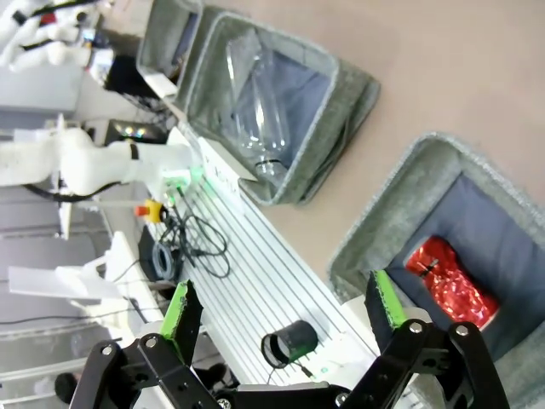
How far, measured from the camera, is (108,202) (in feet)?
7.040

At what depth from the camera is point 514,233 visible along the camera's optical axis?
27.6cm

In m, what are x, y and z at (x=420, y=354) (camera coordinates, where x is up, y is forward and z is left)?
(-0.050, 0.092, -0.051)

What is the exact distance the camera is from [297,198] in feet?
1.528

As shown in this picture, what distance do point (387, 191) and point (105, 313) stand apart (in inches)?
54.99

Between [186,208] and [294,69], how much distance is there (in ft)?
1.950

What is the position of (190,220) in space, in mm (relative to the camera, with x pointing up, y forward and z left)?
(-30, 932, 253)

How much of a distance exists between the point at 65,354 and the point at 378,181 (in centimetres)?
314.2

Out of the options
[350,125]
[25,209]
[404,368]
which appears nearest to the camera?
[404,368]

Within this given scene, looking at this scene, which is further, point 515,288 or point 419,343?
point 515,288

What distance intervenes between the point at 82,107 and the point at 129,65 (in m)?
3.662

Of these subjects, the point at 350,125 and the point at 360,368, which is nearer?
the point at 350,125

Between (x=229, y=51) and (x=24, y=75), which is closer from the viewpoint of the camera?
(x=229, y=51)

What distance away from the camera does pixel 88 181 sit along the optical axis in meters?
0.735

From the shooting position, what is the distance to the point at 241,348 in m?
0.818

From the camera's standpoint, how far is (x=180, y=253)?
0.968 metres

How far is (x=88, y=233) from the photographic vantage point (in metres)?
3.536

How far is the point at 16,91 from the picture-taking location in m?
3.525

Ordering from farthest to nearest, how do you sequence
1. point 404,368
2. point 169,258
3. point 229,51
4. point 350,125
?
point 169,258, point 229,51, point 350,125, point 404,368

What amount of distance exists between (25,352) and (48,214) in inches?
79.87

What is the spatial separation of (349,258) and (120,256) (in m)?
0.923

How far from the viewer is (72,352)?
7.613ft

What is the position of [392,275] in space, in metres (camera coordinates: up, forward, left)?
(-0.086, 0.384, -0.157)
